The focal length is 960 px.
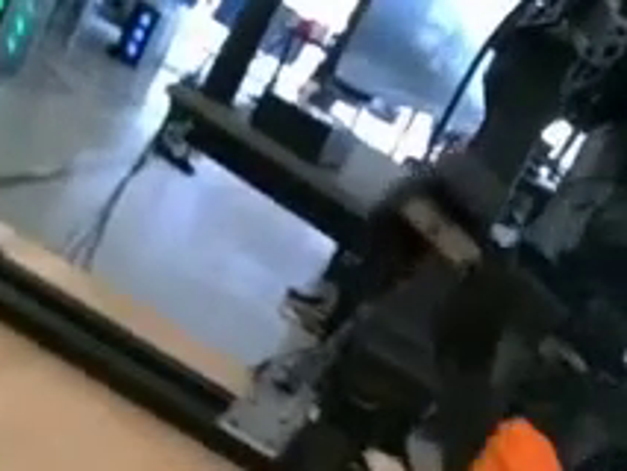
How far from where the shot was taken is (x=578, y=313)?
1.235 ft

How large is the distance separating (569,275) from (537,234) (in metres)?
0.033

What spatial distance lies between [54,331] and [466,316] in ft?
1.507

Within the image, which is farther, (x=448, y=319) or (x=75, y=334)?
(x=75, y=334)

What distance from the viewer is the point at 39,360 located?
0.718 m

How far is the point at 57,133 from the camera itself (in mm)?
4705

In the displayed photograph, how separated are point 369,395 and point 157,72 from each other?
537.6cm

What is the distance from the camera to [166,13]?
225.84 inches

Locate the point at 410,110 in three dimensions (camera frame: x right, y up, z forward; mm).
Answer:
(129, 160, 1266)

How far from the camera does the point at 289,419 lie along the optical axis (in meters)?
0.785

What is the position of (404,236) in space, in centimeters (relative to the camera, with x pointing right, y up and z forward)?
(3.9, -0.1, 40.1)

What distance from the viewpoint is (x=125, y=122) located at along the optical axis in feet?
18.093

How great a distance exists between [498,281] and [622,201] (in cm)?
7.0

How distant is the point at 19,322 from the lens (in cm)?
74.7

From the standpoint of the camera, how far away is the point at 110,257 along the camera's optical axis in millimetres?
3508

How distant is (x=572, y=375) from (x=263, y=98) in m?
0.946

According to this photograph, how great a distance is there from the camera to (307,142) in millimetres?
1252

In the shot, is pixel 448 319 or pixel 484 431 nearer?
pixel 484 431

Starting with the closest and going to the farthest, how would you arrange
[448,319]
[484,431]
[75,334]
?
1. [484,431]
2. [448,319]
3. [75,334]

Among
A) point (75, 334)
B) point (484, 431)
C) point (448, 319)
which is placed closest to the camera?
point (484, 431)

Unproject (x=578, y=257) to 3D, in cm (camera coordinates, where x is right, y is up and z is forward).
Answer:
(10.5, -0.9, 37.4)

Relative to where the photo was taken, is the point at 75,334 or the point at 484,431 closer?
the point at 484,431

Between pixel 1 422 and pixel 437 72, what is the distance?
814 millimetres
